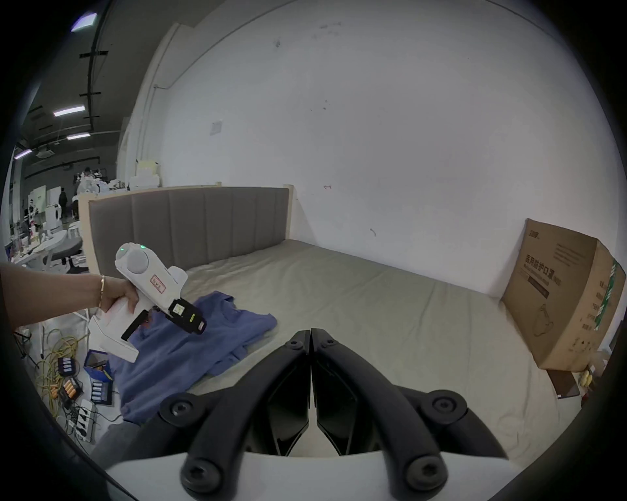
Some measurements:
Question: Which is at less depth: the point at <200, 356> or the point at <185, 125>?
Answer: The point at <200, 356>.

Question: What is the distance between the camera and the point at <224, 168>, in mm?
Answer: 1572 mm.

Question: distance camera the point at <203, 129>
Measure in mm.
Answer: 1633 mm.

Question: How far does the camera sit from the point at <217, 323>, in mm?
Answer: 443 mm.

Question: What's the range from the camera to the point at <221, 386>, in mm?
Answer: 278 mm.

